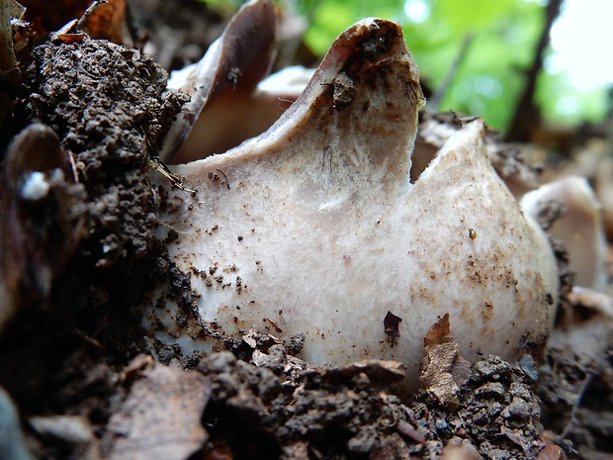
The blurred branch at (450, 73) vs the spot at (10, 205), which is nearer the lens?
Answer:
Closer: the spot at (10, 205)
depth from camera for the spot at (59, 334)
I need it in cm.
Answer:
23.4 cm or so.
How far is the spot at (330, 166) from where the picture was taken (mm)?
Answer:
The spot at (330, 166) sits about 297 mm away.
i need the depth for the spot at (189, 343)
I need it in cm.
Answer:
Estimated at 27.5 cm.
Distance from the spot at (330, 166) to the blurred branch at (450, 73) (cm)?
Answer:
Straight line: 28.1 cm.
